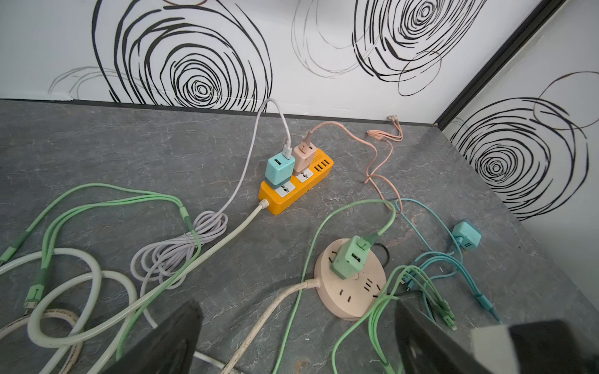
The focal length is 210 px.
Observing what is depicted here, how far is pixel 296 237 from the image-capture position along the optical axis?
0.33 metres

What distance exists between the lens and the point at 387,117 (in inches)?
25.89

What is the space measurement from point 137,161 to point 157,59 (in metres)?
0.20

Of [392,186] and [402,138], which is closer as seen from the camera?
[392,186]

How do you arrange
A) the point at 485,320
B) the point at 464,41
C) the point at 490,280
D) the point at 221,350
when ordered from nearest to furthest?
the point at 221,350, the point at 485,320, the point at 490,280, the point at 464,41

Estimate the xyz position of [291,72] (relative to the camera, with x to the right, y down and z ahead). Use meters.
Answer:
(-0.014, -0.253, 0.478)

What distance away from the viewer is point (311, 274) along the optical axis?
30.8 cm

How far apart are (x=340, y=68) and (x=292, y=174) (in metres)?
0.32

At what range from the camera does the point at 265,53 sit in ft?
1.43

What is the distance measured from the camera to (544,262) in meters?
0.46

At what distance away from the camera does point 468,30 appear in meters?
0.51

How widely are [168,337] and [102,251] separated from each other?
267mm

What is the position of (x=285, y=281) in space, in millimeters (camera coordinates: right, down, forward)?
(-17, 120, 292)

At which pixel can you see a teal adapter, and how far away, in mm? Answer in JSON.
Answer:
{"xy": [277, 170], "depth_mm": 304}

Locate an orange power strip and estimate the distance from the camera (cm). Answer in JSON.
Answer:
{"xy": [295, 191], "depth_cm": 34.7}

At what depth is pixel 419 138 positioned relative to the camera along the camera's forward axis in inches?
24.56

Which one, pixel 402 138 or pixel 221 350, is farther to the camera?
pixel 402 138

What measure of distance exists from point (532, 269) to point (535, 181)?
235mm

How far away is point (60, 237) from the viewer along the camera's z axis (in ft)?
0.82
